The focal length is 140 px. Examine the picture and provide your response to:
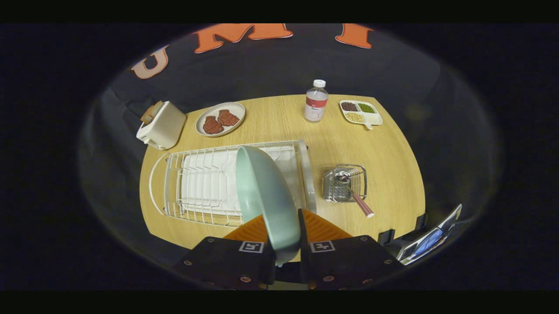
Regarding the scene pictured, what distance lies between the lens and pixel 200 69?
356mm

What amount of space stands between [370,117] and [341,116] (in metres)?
0.111

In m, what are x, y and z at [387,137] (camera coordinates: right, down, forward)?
(0.361, -0.103, 0.400)

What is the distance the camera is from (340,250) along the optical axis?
0.062 metres

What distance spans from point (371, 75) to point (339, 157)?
45.6 centimetres

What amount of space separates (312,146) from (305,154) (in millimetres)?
121

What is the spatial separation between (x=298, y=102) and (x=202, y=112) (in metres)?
0.396

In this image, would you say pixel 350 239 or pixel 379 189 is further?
pixel 379 189

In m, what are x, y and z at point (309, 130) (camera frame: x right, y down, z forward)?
(0.079, -0.115, 0.430)

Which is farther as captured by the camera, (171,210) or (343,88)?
(343,88)

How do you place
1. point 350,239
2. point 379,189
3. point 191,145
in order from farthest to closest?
point 191,145, point 379,189, point 350,239

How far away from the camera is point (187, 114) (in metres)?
0.507

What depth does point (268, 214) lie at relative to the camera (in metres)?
0.091

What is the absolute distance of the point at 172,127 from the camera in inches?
16.25

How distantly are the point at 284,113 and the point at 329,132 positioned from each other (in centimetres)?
16.9

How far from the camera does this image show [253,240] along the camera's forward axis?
8.5 centimetres

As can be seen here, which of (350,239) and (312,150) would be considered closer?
(350,239)

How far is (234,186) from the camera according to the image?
369mm

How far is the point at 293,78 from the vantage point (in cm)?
45.7

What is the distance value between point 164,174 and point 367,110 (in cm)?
79.8

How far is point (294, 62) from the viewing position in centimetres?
38.9

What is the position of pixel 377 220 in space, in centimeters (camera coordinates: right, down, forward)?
(25.8, 18.2, 30.3)

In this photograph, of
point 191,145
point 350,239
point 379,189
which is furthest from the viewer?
point 191,145
